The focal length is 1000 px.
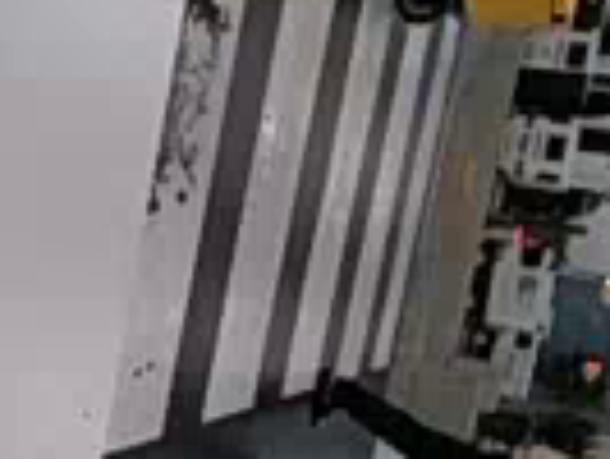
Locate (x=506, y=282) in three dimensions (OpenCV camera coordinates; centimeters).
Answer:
(165.0, 47.4, 907.4)

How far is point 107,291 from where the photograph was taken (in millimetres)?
552

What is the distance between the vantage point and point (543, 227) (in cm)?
979.7

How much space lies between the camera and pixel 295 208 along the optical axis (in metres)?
3.716

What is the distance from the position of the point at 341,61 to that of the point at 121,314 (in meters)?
3.425

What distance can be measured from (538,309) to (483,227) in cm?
120.1

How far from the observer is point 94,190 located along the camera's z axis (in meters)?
0.514

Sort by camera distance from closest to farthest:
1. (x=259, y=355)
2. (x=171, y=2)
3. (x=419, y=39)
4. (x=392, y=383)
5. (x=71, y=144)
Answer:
(x=71, y=144) < (x=171, y=2) < (x=259, y=355) < (x=419, y=39) < (x=392, y=383)

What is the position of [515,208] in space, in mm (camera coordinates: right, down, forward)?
(1888, -161, 10048)

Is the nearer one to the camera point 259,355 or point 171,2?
point 171,2

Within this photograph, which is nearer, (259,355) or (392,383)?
(259,355)

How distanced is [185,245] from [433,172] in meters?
3.822

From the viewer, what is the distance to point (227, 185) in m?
2.986

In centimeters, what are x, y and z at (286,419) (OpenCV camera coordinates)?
(-8.0, 79.2, 418.0)

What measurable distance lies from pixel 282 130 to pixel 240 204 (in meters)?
0.382

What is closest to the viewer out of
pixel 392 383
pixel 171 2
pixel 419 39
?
pixel 171 2

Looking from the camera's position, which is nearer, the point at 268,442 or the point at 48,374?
the point at 48,374

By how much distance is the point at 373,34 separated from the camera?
14.213 feet

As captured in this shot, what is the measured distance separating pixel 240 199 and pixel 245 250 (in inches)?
8.85

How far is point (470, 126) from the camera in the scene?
7.251 metres

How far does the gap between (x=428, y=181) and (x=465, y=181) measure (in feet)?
3.777

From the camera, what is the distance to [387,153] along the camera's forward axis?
16.561 feet

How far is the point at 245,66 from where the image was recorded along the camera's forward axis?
2.945 metres
